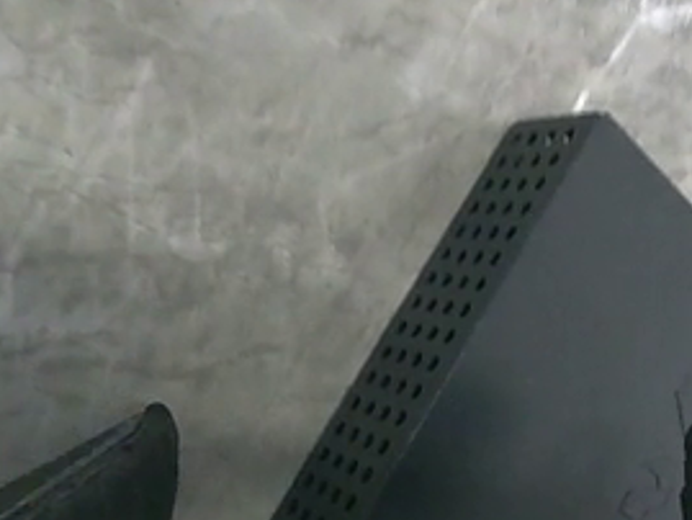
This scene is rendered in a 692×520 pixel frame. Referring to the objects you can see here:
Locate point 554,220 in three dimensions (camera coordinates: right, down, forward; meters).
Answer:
(0.033, -0.006, 0.159)

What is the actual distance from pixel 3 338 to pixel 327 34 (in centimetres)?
6.9

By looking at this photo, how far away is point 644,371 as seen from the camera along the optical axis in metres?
0.170

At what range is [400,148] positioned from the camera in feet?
0.576

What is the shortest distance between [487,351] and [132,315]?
5.4 centimetres

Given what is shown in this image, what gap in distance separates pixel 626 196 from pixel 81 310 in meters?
0.088

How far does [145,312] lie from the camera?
15.7cm

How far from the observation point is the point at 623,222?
16.6 cm

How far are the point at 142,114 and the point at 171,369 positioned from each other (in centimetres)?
3.9

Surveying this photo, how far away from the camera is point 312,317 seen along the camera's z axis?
0.169 metres

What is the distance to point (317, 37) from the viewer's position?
168 millimetres

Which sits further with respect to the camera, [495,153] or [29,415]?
[495,153]

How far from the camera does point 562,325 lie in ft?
0.528

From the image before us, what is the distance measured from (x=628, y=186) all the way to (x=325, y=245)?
0.170 ft

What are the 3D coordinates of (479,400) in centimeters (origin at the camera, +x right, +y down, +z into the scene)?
(2.1, 2.2, 15.4)

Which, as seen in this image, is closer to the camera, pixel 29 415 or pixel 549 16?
pixel 29 415

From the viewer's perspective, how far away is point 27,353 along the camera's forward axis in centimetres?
14.9

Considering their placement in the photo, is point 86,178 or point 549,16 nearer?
point 86,178

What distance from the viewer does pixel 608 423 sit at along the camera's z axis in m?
0.167

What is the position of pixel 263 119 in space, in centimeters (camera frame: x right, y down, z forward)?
(-1.3, -2.2, 16.4)

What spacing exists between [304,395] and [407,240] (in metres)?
0.032
